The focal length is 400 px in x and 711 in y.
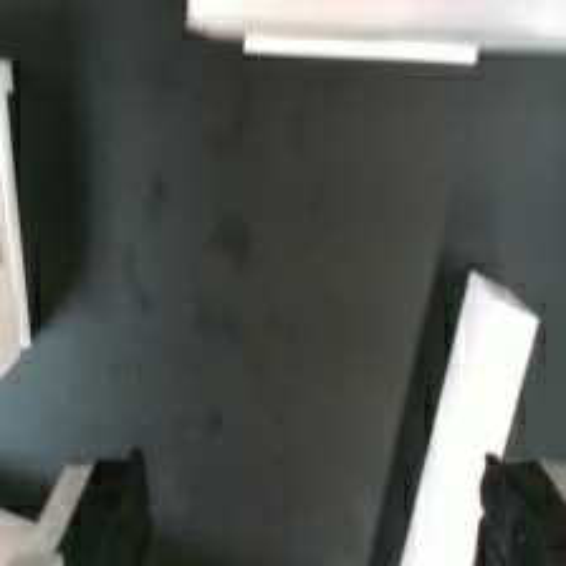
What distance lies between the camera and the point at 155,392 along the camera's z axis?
0.738 ft

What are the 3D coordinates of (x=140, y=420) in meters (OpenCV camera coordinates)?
(-0.084, 0.046, 0.228)

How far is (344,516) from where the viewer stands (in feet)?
0.78

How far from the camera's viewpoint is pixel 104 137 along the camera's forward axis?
0.667 feet

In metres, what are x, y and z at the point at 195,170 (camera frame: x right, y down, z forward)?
(-0.047, -0.031, 0.206)

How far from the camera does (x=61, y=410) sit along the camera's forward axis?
0.742 feet

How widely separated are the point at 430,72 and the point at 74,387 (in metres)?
0.21

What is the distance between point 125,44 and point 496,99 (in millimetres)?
186

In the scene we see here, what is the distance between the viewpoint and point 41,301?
21.6 centimetres

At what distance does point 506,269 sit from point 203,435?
0.17 meters

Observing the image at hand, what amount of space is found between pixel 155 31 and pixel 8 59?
74mm

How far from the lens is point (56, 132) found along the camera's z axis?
0.20 m

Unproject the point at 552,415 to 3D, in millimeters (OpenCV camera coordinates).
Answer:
(152, 44, 229)

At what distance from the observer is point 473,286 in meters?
0.21

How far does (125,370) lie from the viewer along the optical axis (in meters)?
0.22

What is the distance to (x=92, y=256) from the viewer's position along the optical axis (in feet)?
0.70

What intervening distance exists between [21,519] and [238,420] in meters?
0.13

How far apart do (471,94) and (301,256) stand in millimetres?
97
